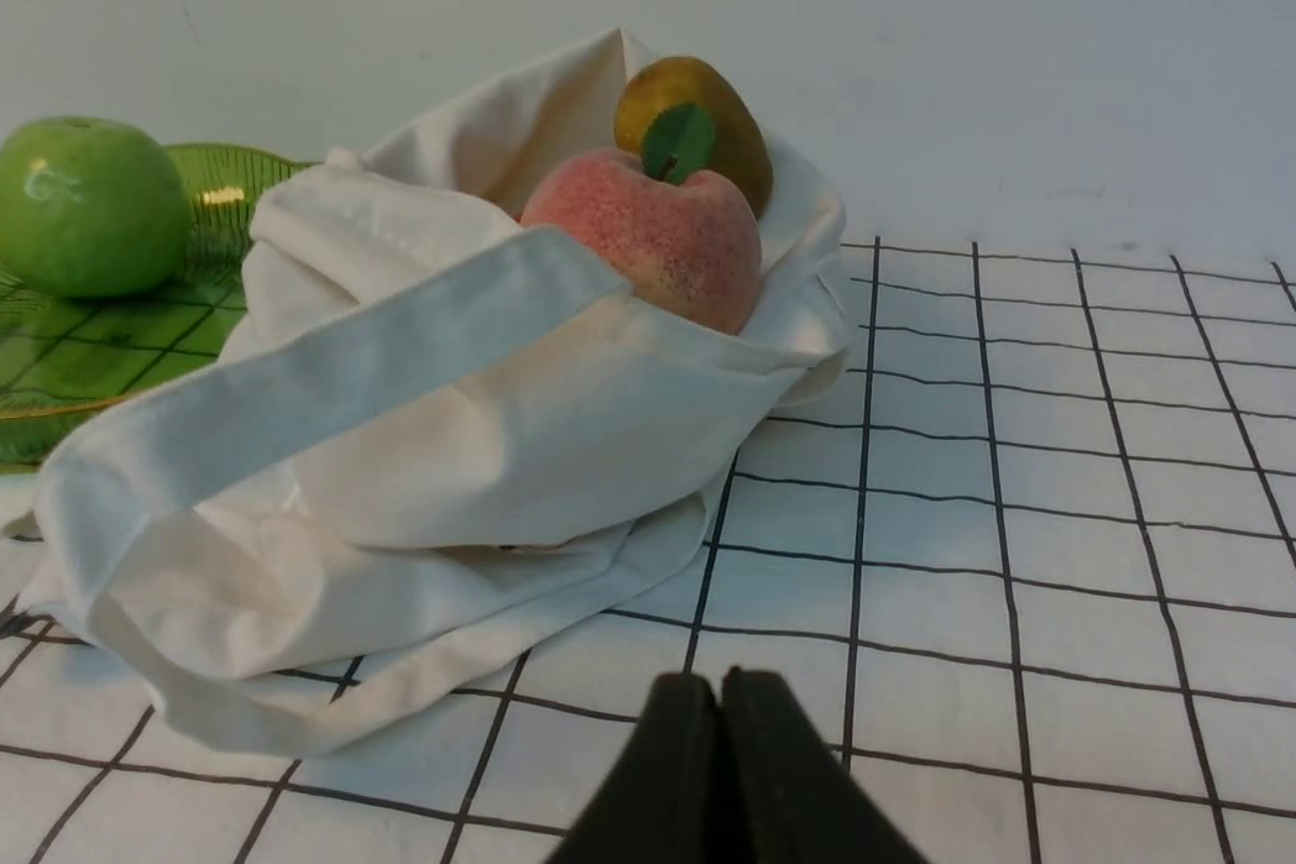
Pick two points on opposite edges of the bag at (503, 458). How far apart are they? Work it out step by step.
Actual size ≈ 15.4 cm
Opposite edges: (251, 252), (657, 584)
Size in pixels = √((657 - 251)² + (584 - 252)²) = 524 px
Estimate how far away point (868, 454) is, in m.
0.421
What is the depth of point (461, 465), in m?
0.289
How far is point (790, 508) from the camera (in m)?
0.392
